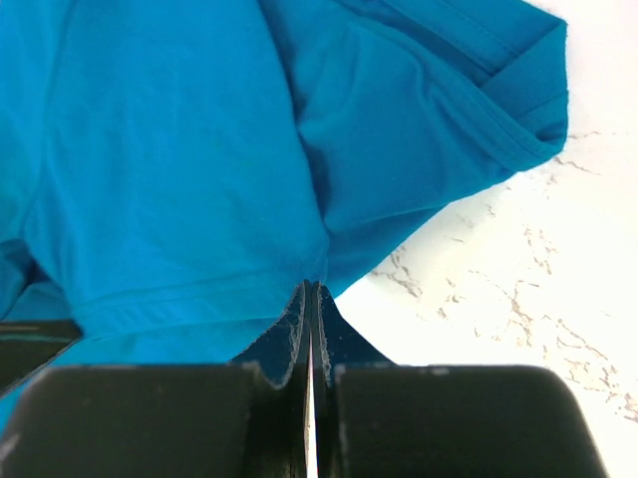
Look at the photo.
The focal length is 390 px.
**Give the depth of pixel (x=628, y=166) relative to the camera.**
0.132 meters

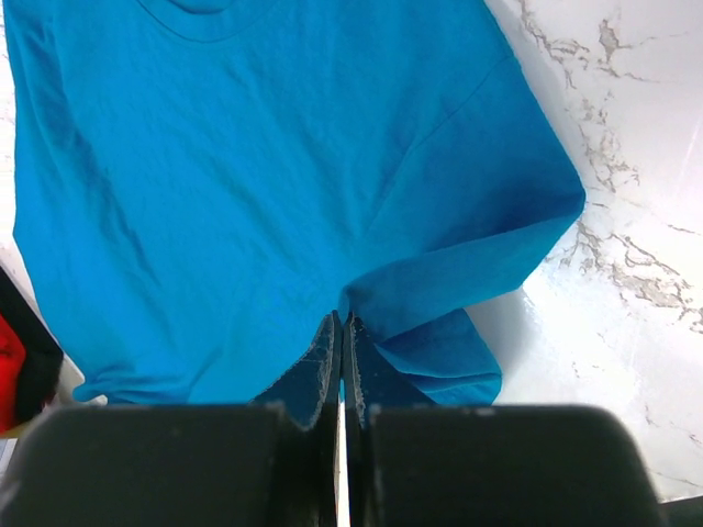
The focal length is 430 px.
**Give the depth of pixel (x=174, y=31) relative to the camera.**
0.270 meters

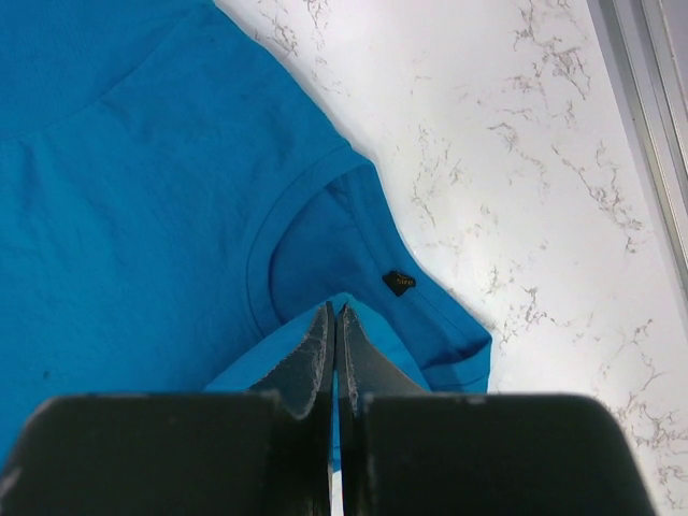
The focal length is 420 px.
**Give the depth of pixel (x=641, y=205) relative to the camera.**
0.271 meters

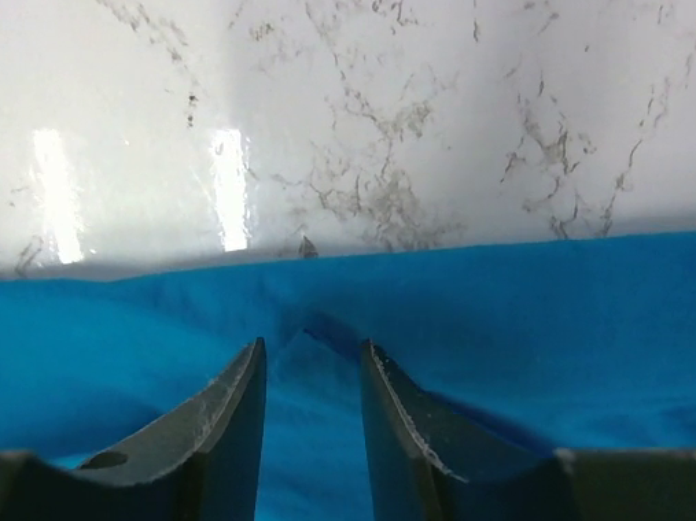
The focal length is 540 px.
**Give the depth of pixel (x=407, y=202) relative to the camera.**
0.152 meters

